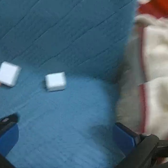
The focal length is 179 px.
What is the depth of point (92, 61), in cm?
43.2
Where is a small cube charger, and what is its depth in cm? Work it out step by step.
Pixel: (55, 81)
Edges: (45, 83), (66, 80)
Apparent size = √((66 - 45)² + (83 - 80)²) = 21 px
Physical size ≈ 5.2 cm
Distance = focal length · physical size / apparent size = 179 · 5.2 / 21 = 44.3 cm
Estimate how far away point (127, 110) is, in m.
0.373
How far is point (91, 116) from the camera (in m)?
0.398
